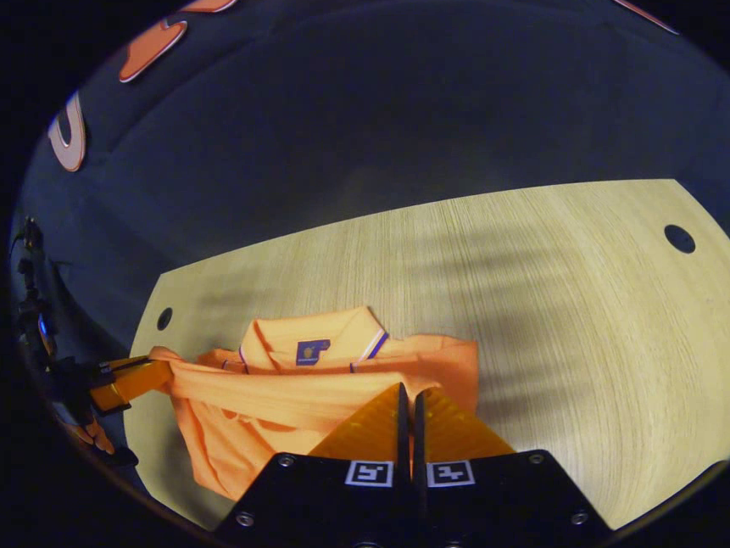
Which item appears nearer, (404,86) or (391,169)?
(404,86)

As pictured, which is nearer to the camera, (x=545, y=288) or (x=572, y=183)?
(x=545, y=288)

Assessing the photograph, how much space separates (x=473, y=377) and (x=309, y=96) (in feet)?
1.039

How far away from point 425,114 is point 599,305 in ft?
0.869

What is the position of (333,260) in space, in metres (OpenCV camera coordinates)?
(-0.039, -0.019, 0.334)

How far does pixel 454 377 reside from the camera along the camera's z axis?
0.626ft

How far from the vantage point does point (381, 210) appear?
14.06 inches

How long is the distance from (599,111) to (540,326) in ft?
0.908

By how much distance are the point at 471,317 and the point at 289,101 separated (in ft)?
0.951

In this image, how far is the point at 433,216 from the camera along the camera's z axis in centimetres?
32.2

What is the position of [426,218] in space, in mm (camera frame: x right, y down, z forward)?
(75, -78, 324)

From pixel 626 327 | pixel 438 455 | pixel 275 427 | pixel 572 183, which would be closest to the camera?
pixel 438 455

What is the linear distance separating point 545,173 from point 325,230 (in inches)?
12.18

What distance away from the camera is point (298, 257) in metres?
0.362

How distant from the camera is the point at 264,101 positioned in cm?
20.4

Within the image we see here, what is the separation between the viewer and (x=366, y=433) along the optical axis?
94 mm

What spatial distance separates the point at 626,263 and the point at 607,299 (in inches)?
2.45

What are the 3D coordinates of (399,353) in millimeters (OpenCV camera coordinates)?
(28, 77, 223)

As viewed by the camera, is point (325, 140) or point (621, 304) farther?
point (325, 140)

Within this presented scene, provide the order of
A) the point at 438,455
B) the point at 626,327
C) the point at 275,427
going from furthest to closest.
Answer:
the point at 275,427, the point at 626,327, the point at 438,455

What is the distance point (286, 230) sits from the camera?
396 millimetres

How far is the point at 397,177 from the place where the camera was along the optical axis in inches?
11.87

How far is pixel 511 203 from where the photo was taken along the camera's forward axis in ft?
0.958
